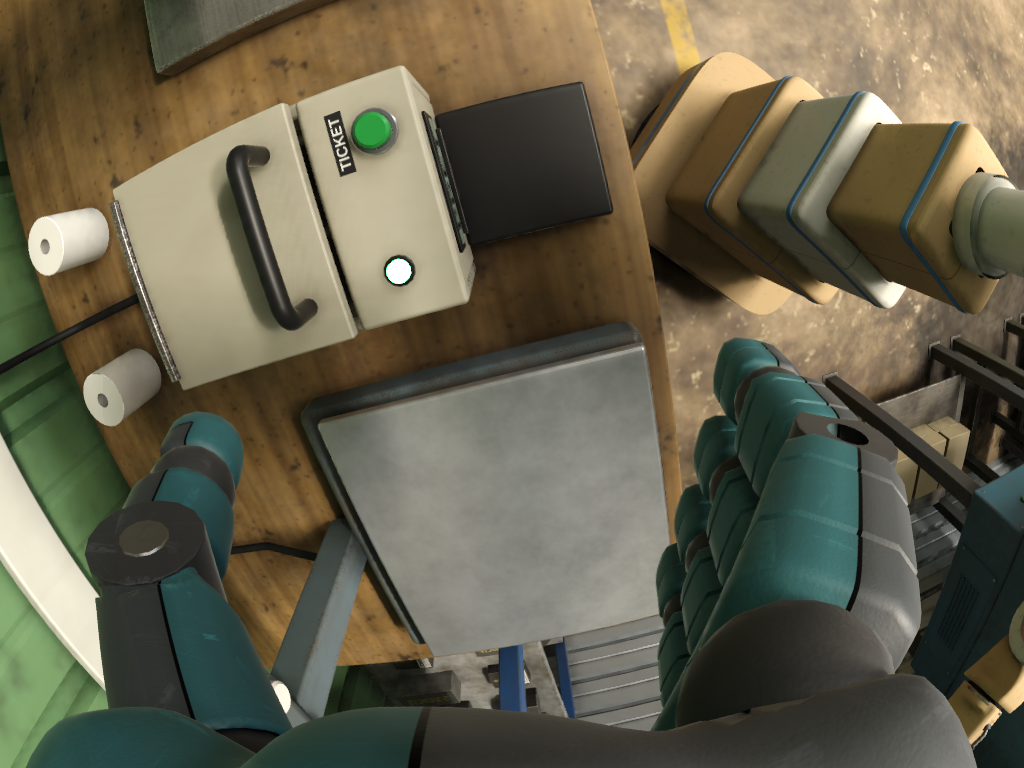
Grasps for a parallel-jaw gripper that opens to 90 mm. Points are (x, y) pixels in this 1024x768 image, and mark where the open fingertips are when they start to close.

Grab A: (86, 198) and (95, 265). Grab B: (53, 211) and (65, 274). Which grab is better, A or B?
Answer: B

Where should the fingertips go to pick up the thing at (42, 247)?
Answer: [[60, 204], [71, 277]]

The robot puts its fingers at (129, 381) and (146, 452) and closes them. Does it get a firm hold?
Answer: No

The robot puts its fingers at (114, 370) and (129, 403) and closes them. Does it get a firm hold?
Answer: No

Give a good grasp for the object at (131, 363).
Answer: [[101, 356], [138, 419]]

